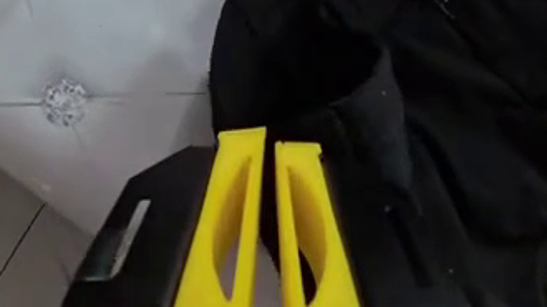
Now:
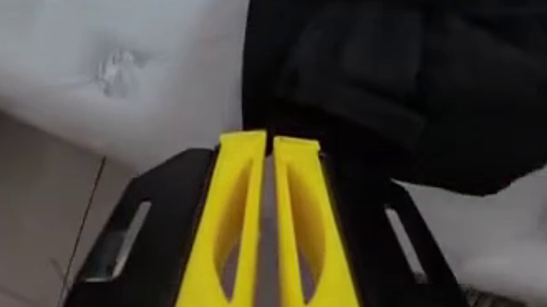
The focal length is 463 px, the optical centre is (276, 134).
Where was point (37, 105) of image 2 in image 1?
out of view
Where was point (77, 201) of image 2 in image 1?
out of view
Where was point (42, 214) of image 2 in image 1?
out of view
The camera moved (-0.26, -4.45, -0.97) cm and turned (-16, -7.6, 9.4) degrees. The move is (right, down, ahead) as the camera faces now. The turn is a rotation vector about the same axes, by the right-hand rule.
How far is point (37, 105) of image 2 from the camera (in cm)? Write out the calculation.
In image 1: out of view, so can't triangulate
Estimated depth: about 32.7 cm
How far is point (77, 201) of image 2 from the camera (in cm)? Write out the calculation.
In image 1: out of view, so can't triangulate
Estimated depth: about 113.3 cm
